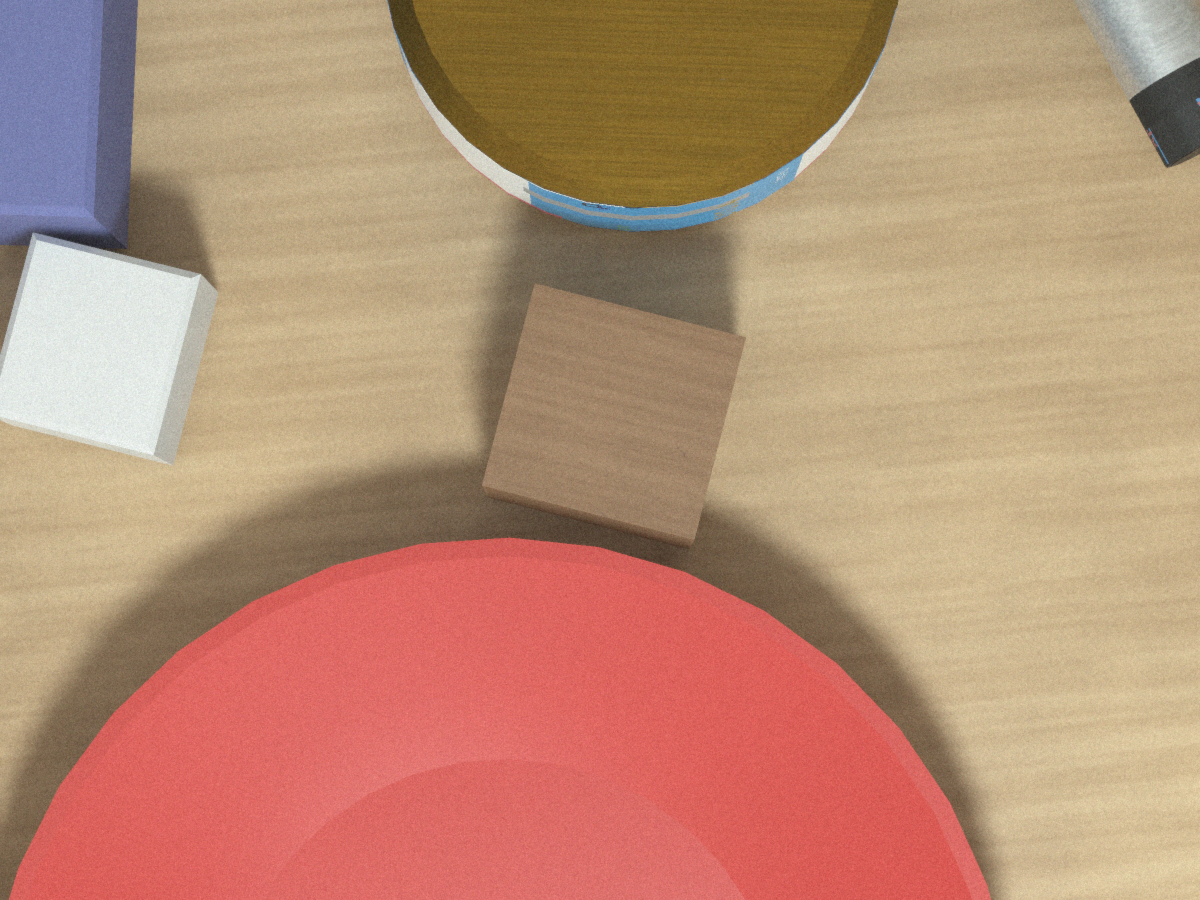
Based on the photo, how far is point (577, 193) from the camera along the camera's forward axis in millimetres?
498

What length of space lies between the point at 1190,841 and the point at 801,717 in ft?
0.239

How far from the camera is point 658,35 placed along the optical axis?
1.630 ft

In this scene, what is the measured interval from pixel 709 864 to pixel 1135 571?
8.8cm

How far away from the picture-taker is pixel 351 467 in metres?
0.526

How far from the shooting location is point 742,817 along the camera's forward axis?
0.514 m

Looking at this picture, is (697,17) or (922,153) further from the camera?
(922,153)

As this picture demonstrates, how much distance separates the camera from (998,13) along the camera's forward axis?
0.533m

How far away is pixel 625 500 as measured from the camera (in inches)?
19.48

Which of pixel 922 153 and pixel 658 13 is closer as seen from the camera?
pixel 658 13

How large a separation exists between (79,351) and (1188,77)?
0.189m

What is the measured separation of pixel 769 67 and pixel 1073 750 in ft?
0.417

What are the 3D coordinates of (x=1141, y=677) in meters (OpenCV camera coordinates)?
(0.092, 0.039, 0.524)

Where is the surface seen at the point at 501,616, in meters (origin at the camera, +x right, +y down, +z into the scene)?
(-0.016, 0.027, 0.507)

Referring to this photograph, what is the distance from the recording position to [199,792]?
20.01 inches

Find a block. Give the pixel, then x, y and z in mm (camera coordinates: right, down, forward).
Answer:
(104, 348), at (-81, -17, 502)

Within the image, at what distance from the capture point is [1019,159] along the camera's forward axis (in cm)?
53.1
